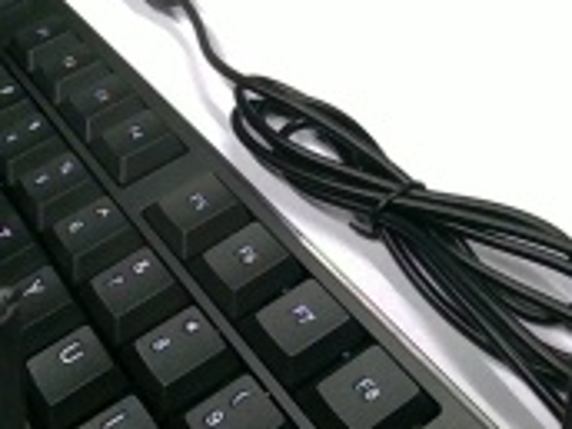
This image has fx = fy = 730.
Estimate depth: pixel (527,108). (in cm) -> 20.7 centimeters, roughly.
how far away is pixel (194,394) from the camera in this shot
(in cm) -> Around 13.1 centimeters.
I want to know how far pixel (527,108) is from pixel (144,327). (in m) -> I'd say 0.125 meters.
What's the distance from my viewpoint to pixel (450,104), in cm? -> 21.0 centimeters, roughly.
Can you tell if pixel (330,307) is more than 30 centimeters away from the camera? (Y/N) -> N
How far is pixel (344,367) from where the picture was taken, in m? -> Roughly 0.129 meters from the viewpoint.
